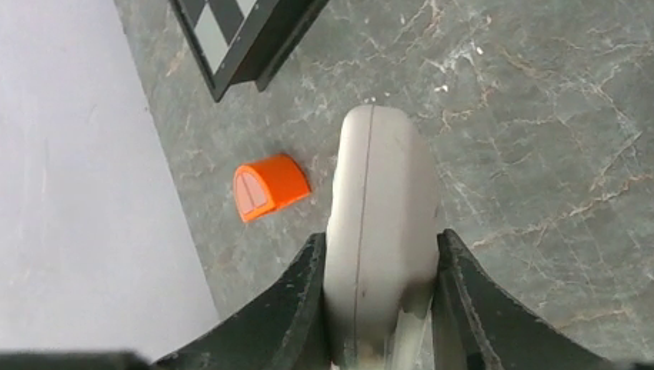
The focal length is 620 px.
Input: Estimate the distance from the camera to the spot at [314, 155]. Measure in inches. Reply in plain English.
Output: Approximately 17.0 inches.
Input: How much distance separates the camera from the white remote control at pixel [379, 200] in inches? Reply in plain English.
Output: The depth is 4.7 inches.
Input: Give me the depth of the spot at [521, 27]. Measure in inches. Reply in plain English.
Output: Approximately 10.1 inches.
